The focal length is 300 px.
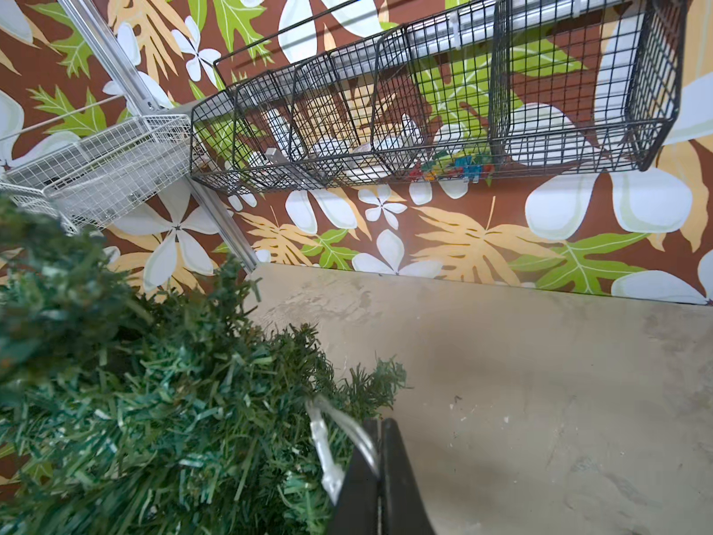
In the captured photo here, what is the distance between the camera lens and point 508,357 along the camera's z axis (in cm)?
43.8

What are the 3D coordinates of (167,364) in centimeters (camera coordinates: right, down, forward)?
(-7.0, 3.4, 11.7)

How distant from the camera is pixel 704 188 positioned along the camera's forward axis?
32.7cm

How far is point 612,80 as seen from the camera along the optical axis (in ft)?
1.01

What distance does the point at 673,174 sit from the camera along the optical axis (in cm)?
33.3

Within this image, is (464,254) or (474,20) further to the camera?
(464,254)

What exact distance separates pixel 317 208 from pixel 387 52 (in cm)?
34.2

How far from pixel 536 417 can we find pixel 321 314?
42.0cm

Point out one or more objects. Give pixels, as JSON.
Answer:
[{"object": "lights", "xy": [322, 444]}]

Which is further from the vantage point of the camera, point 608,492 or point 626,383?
point 626,383

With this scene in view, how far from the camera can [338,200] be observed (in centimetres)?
62.1

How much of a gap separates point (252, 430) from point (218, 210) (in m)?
0.76

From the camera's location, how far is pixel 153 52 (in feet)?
1.92

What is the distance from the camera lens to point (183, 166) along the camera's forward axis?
1.964 feet

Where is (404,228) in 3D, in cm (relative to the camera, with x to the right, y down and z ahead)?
(9.6, -7.0, 58.4)

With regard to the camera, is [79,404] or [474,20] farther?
[474,20]

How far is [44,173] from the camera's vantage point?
0.54 m

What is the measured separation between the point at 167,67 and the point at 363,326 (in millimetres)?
594
